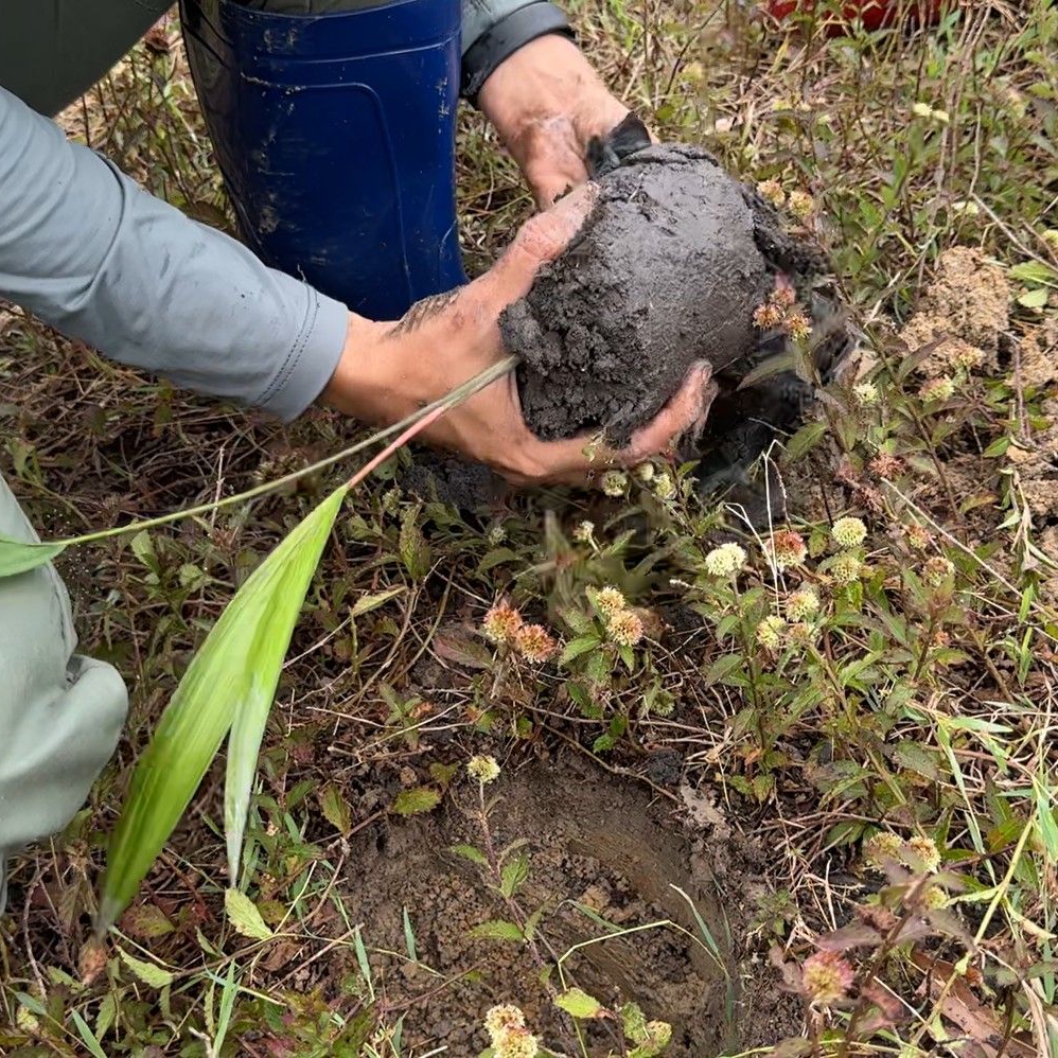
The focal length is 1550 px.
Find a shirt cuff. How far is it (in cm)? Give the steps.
Position in the image: (309, 358)
Opposite edges: (278, 418), (337, 301)
Size in the image = √((337 - 278)² + (418 - 301)²) = 131 px
Actual size ≈ 6.6 cm
Depth = focal length · actual size / size in the image = 1550 · 6.6 / 131 = 78.1 cm
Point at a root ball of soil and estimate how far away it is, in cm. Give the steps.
Position in the image: (638, 298)
Opposite edges: (538, 434), (727, 176)
Size in the image = √((727 - 538)² + (434 - 176)²) = 320 px
Actual size ≈ 16.2 cm
Depth = focal length · actual size / size in the image = 1550 · 16.2 / 320 = 78.5 cm
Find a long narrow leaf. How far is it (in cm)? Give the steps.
Position in the image: (217, 707)
Opposite edges: (99, 926), (342, 486)
Size in the image = √((342 - 99)² + (926 - 486)²) = 503 px
Actual size ≈ 21.8 cm
Depth = focal length · actual size / size in the image = 1550 · 21.8 / 503 = 67.2 cm
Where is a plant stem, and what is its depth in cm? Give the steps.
Position in the image: (328, 460)
Opposite edges: (63, 543), (518, 360)
Size in the image = √((518 - 63)² + (543 - 360)²) = 490 px
Actual size ≈ 24.9 cm
Depth = focal length · actual size / size in the image = 1550 · 24.9 / 490 = 78.8 cm
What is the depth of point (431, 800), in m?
0.791
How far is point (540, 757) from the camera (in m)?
0.821
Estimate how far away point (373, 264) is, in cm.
94.3
